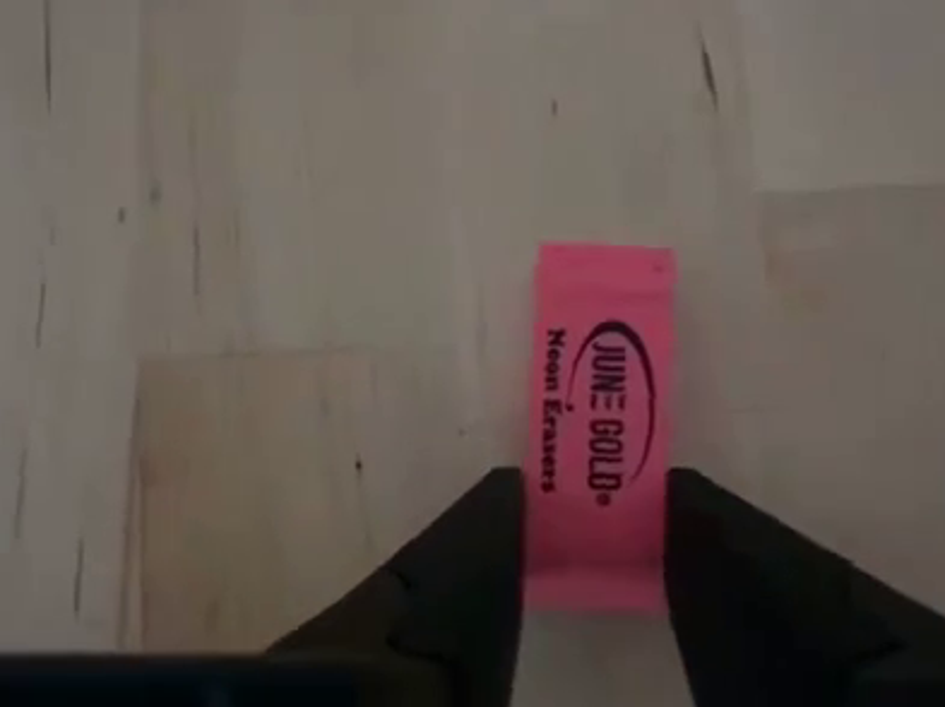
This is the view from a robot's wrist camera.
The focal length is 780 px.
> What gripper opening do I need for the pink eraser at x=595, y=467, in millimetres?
17 millimetres
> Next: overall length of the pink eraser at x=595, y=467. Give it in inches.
1.8 inches
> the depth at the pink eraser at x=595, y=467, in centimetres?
9.7 centimetres
